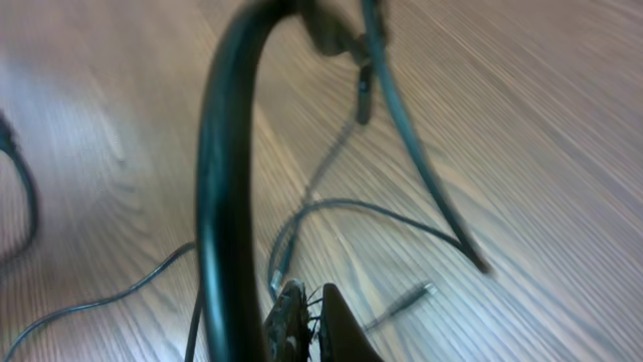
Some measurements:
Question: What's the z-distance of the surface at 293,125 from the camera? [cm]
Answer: The camera is 34.4 cm from the surface at 293,125.

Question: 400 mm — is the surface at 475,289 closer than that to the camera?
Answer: Yes

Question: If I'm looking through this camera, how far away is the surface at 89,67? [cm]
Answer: Roughly 43.9 cm.

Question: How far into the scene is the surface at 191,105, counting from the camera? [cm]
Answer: 38.0 cm or so.

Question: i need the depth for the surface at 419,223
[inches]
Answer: Close to 11.1 in.

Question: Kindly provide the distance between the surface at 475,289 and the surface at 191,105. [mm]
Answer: ~347 mm

